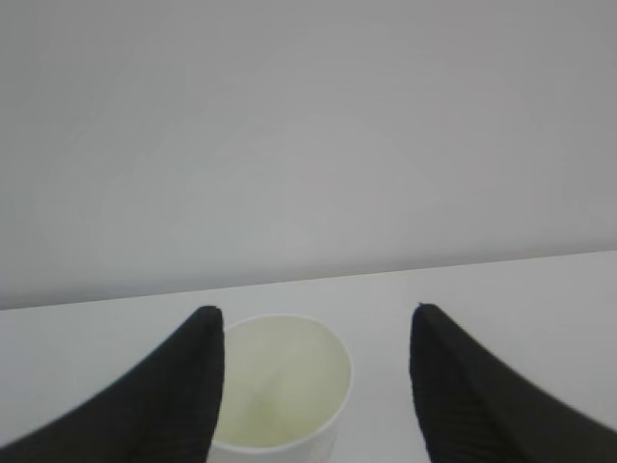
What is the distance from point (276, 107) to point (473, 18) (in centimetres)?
19.8

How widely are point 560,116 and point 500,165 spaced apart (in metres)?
0.076

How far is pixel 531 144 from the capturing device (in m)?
0.521

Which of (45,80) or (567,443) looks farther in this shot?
(45,80)

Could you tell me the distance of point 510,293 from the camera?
510 millimetres

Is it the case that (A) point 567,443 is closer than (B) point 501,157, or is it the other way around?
(A) point 567,443

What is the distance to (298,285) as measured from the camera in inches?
21.06

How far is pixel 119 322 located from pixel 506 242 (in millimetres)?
458

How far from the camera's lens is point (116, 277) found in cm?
54.2

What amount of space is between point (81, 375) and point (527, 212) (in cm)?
50.9

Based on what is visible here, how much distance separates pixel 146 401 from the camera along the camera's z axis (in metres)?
0.074

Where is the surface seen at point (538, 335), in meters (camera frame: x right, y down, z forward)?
(0.215, 0.111, 0.453)

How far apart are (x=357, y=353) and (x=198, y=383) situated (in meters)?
0.362

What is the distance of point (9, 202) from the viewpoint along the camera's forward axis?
47.5 centimetres

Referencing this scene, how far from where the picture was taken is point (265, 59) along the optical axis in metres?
0.431

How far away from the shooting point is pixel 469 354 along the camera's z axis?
87mm

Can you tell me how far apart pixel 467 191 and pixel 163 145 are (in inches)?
13.16

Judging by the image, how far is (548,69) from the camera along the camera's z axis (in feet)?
1.559

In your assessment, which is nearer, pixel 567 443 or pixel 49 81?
pixel 567 443

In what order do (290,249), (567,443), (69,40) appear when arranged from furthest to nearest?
(290,249) → (69,40) → (567,443)

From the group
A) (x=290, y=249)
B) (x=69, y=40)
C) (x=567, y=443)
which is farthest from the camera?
(x=290, y=249)

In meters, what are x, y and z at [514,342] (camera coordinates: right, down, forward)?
(0.189, 0.116, 0.444)

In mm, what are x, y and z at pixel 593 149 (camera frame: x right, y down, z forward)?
(315, -77, 534)
